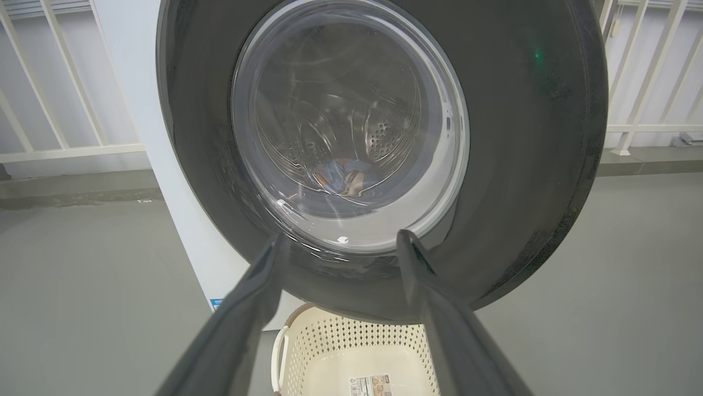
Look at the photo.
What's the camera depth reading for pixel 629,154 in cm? 129.5
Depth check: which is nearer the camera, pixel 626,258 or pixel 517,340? pixel 517,340
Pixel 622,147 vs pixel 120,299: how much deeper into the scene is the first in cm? 63.6
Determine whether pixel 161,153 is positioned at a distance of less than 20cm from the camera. No.
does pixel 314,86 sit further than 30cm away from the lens Yes.
